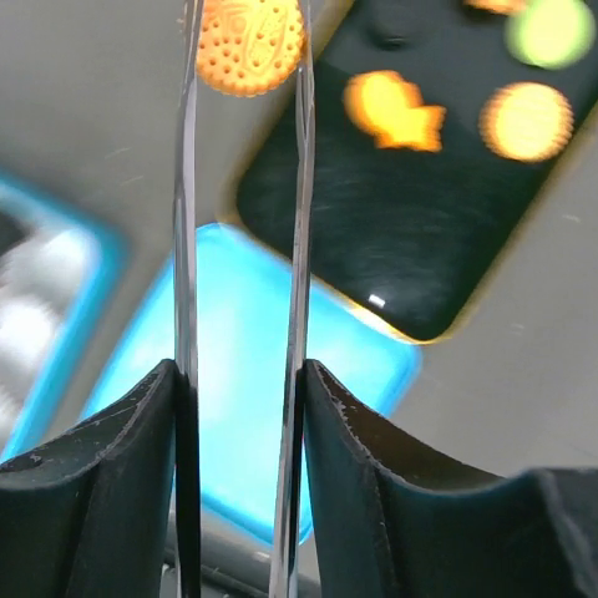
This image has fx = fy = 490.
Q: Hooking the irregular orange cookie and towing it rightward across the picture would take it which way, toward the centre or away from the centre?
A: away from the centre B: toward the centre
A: A
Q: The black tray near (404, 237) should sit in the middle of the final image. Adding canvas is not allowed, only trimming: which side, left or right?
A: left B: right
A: A
